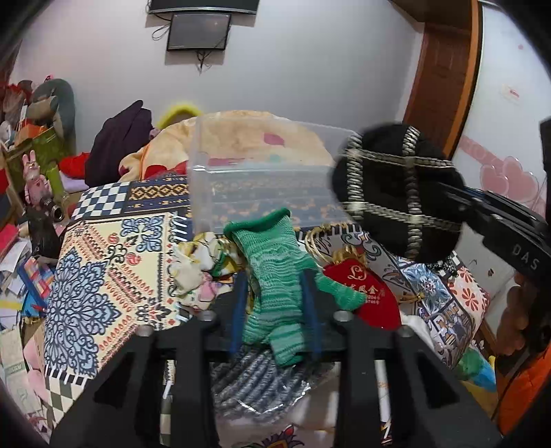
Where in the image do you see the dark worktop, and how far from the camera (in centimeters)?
The camera can't see the dark worktop from here.
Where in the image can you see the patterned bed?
[103, 262]
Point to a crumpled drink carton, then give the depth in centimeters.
The camera can't see the crumpled drink carton from here.
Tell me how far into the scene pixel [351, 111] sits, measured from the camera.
It's 169.8 centimetres away.
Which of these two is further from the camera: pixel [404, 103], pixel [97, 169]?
Pixel [404, 103] is the more distant one.
